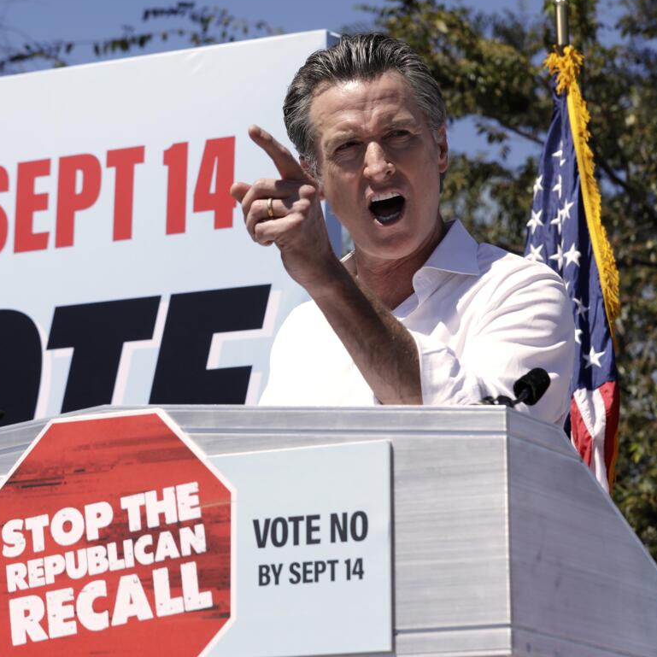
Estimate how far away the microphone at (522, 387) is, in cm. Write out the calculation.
Edge pixels: (483, 404), (543, 368)
True size parallel to the image plane ≈ 6.7 cm
Size in the image = √((543 − 483)² + (404 − 368)²) = 70 px
Focal length ≈ 5470 px
Distance = focal length × true size ÷ size in the image = 5470 × 6.7 ÷ 70 = 523.6 cm
